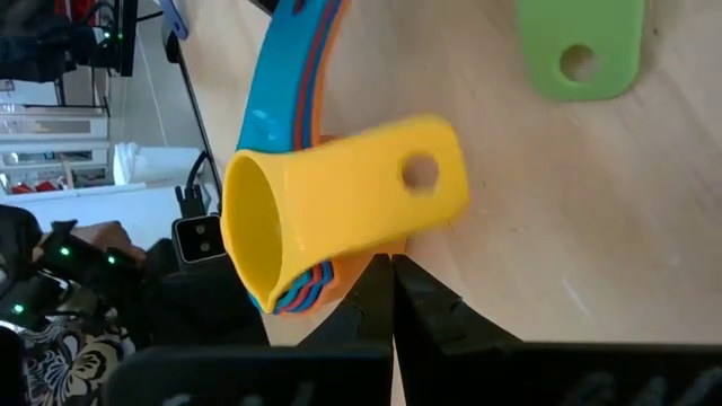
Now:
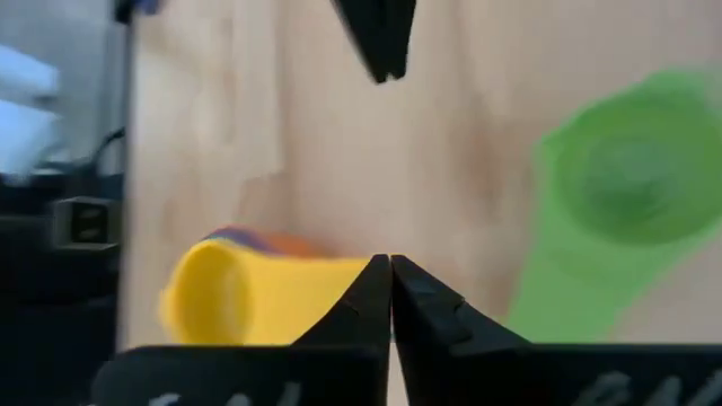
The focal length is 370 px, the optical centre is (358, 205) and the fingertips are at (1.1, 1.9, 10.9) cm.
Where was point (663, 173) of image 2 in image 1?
out of view
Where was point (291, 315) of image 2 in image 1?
[328, 213]
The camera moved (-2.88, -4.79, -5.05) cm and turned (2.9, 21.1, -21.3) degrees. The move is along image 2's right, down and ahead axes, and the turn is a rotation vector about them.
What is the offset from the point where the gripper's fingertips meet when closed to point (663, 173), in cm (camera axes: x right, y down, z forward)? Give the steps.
Same point in image 1: out of view, so can't triangulate
Depth by eye ~ 15.4 cm
Right of the camera ~ 12.9 cm
Down from the camera ~ -1.3 cm
From the fingertips = (right, down, depth) - fingertips = (12.9, -1.3, 15.4) - (1.1, 1.9, 10.9) = (11.8, -3.2, 4.5) cm
Between the fingers? no
